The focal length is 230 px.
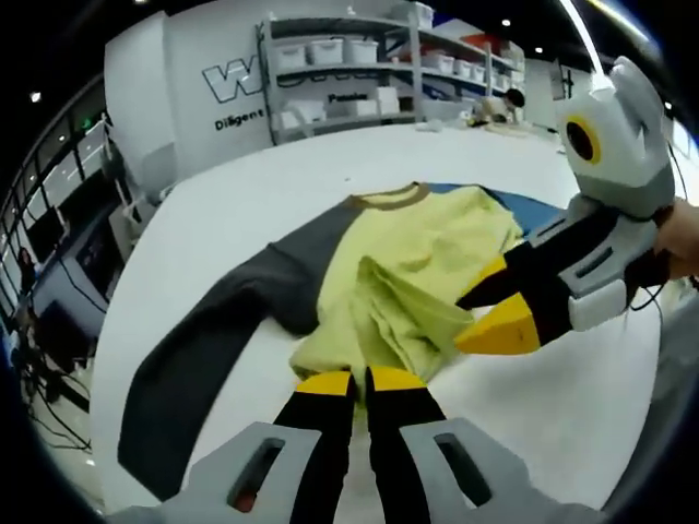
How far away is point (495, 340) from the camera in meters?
0.10

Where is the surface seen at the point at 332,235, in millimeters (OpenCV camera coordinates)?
(-26, -31, 271)

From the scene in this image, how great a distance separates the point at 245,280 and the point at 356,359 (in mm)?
139

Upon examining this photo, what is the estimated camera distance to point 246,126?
191.4 cm

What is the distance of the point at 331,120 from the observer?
72.40 inches

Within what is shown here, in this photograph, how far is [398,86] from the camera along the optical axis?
2330mm

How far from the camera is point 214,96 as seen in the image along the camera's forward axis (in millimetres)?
1556

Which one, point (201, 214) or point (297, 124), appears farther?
point (297, 124)

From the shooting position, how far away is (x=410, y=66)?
1745 mm

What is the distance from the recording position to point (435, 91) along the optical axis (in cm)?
262.3

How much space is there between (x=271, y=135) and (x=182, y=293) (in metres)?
2.44

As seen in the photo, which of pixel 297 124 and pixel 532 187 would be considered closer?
pixel 532 187

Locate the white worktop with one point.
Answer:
[568, 382]

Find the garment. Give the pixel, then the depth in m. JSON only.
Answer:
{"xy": [421, 257], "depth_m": 0.212}

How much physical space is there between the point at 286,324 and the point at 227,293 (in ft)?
0.21

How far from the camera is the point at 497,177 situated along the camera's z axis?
1.338 feet

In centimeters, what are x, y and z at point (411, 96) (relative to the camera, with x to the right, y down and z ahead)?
(75.0, -218.3, 244.0)

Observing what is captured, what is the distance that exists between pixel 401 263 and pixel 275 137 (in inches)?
97.00

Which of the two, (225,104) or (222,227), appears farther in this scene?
(225,104)
